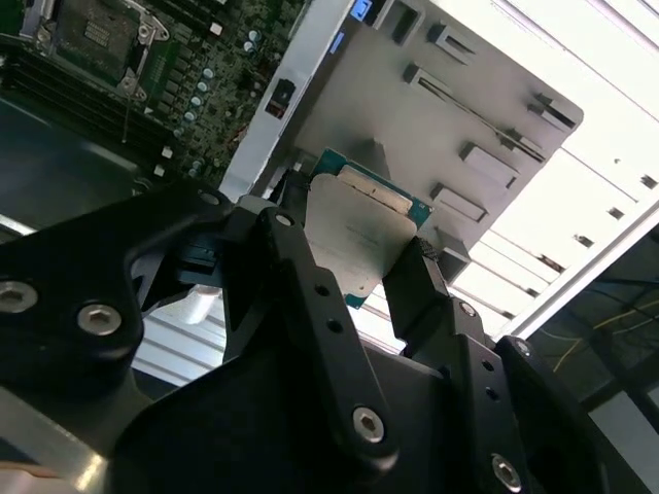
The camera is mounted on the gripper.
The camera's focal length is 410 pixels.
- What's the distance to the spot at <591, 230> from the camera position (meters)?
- about 0.427m
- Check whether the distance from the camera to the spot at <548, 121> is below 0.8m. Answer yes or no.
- yes
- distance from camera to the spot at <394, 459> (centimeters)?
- about 6.1cm
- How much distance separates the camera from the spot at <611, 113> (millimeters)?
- about 368mm
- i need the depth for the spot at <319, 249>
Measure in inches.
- about 6.0in
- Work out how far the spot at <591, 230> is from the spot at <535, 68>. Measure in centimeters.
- about 18.6cm
